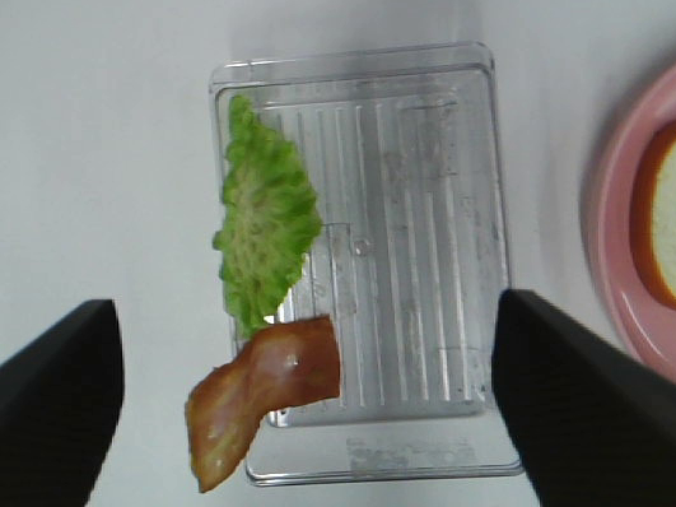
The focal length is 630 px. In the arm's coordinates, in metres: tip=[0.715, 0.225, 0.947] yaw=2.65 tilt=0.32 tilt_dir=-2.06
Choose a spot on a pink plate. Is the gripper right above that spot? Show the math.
Pink plate: at (671, 340)
Spot straight below the gripper: (295, 217)
Gap right in the image ≈ 0.195 m
Gap up in the image ≈ -0.060 m
Image right, in the arm's axes = (cos(yaw), sin(yaw)) = (cos(2.65), sin(2.65)) = (-0.882, 0.472)
Image up, in the arm's axes = (-sin(yaw), cos(yaw)) = (-0.472, -0.882)
Move = gap right × image right + gap up × image up = 0.195 × (-0.882, 0.472) + (-0.060) × (-0.472, -0.882) = (-0.144, 0.145) m
Goal = tip + move = (0.715, 0.225) + (-0.144, 0.145) = (0.571, 0.370) m
Length of the move = √((-0.144)² + 0.145²) = 0.204 m
Lined up (within 0.02 m)? 0.204 ≥ 0.02, so no
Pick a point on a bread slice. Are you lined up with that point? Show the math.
Bread slice: at (671, 204)
Spot straight below the gripper: (295, 217)
Gap right in the image ≈ 0.184 m
Gap up in the image ≈ 0.012 m
Image right, in the arm's axes = (cos(yaw), sin(yaw)) = (cos(2.65), sin(2.65)) = (-0.882, 0.472)
Image up, in the arm's axes = (-sin(yaw), cos(yaw)) = (-0.472, -0.882)
Move = gap right × image right + gap up × image up = 0.184 × (-0.882, 0.472) + 0.012 × (-0.472, -0.882) = (-0.168, 0.076) m
Goal = tip + move = (0.715, 0.225) + (-0.168, 0.076) = (0.547, 0.301) m
Length of the move = √((-0.168)² + 0.076²) = 0.184 m
Lined up (within 0.02 m)? 0.184 ≥ 0.02, so no
